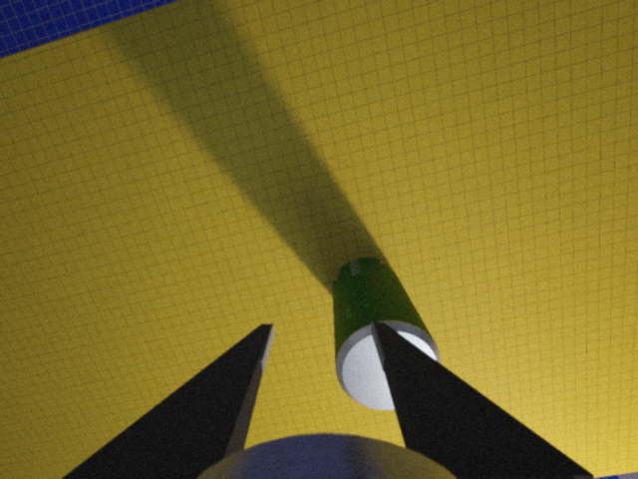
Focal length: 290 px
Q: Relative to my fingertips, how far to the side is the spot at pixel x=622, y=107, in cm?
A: right: 25.2cm
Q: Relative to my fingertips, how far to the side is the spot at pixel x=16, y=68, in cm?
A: left: 25.9cm
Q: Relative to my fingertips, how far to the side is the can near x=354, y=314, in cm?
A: right: 2.2cm
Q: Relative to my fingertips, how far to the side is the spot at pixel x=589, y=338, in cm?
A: right: 28.1cm
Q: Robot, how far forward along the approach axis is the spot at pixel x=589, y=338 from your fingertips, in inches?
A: 6.4in
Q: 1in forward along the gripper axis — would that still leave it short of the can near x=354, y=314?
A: yes
